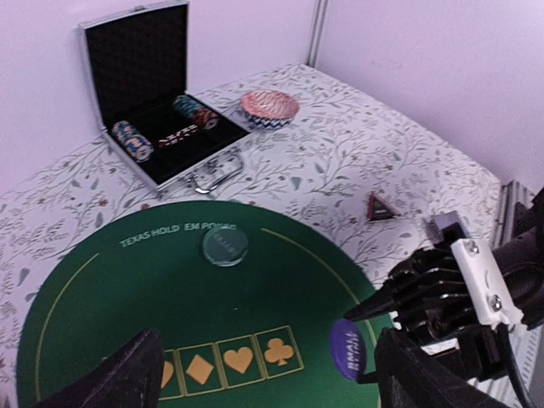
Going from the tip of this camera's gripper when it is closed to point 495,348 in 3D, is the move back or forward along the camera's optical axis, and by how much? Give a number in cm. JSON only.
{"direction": "forward", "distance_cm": 2.0}

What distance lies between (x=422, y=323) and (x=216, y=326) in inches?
10.65

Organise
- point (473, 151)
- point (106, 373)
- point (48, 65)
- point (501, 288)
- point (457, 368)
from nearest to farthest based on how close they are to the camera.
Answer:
point (106, 373) < point (501, 288) < point (457, 368) < point (48, 65) < point (473, 151)

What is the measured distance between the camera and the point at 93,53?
0.364m

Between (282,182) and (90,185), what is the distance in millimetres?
329

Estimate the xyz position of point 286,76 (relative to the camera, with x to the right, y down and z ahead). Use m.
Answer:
(0.046, -0.348, 0.768)

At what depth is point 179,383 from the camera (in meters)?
0.258

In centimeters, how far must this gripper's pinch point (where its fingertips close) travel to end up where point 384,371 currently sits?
4.2

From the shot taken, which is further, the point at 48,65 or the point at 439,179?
the point at 439,179

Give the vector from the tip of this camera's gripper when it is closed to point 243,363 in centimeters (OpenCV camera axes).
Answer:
(-2.9, 12.8, 19.1)

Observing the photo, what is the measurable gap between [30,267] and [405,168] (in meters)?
0.691

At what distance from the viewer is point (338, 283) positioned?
14.39 inches

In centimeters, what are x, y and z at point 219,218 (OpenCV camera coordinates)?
(-7.2, 2.7, 41.3)

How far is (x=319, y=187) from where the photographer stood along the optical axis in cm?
48.4

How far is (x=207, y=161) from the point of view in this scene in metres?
0.451

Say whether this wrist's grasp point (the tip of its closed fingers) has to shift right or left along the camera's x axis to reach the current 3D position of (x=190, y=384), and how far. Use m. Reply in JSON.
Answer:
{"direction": "left", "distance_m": 0.085}

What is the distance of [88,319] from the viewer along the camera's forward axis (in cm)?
28.5

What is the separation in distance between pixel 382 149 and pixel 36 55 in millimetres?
683

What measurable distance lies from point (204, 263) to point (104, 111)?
1.113 ft

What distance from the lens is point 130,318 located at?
0.977 feet

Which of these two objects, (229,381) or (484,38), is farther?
(484,38)

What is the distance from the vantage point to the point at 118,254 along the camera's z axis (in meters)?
0.351

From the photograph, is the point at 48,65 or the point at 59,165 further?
the point at 59,165

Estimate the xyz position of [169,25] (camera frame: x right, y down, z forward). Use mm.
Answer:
(-181, -316, 437)

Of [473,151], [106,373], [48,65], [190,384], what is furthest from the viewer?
[473,151]

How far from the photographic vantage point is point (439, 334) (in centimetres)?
8.3

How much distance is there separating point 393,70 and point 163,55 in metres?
0.616
